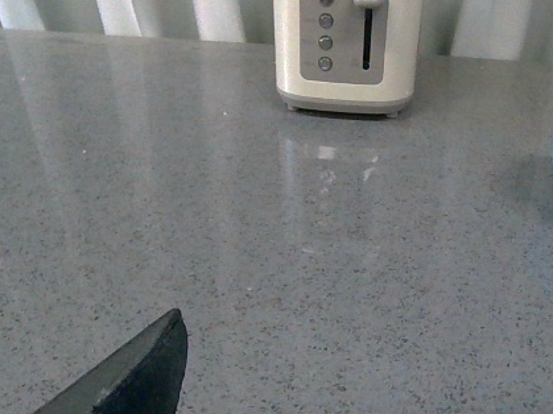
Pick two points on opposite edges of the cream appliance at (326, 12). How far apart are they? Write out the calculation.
Physical size ≈ 14.3 cm
Edges: (274, 10), (420, 16)
Size in the image = √((420 − 274)² + (16 − 10)²) = 146 px
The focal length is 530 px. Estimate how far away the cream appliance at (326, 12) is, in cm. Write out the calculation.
Distance = focal length × physical size / size in the image = 530 × 14.3 / 146 = 51.9 cm
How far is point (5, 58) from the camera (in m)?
0.75
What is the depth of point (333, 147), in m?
0.52
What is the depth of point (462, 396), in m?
0.27
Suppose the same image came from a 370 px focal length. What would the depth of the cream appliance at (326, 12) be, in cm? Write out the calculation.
Distance = focal length × physical size / size in the image = 370 × 14.3 / 146 = 36.2 cm
